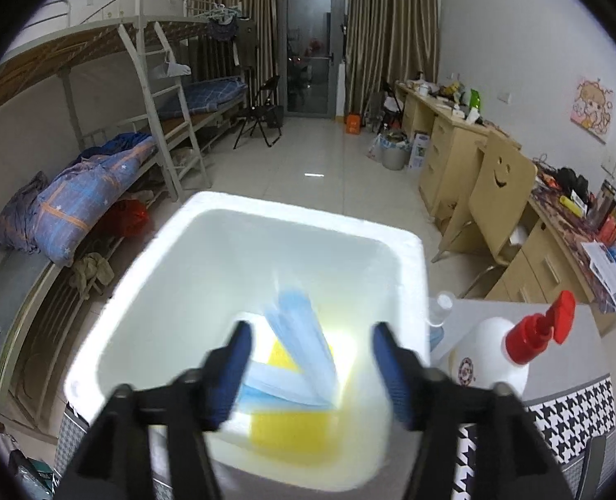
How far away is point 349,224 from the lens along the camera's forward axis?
16.9cm

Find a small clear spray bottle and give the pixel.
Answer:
(437, 314)

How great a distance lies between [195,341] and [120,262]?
161.0 cm

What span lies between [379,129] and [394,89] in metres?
0.690

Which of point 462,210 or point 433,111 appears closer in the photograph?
point 462,210

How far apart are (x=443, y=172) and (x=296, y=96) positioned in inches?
104.15

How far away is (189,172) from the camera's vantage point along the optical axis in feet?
6.931

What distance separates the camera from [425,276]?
0.453 ft

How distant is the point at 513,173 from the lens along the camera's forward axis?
669 mm

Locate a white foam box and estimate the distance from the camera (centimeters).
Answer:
(155,294), 14.0 centimeters

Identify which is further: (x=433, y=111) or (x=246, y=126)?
(x=246, y=126)

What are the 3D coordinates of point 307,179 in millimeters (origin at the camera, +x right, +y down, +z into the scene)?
(-8, -579, 2018)

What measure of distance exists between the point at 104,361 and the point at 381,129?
2998 millimetres

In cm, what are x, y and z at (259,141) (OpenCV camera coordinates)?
(-54.3, -122.3, 263.6)

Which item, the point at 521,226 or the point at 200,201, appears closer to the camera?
the point at 200,201

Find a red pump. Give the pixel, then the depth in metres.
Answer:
[501,356], 0.117 metres

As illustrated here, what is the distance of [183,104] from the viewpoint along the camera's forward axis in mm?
1435

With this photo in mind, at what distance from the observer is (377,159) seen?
2264 millimetres

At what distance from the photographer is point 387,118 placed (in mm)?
2461

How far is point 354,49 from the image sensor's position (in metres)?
2.411
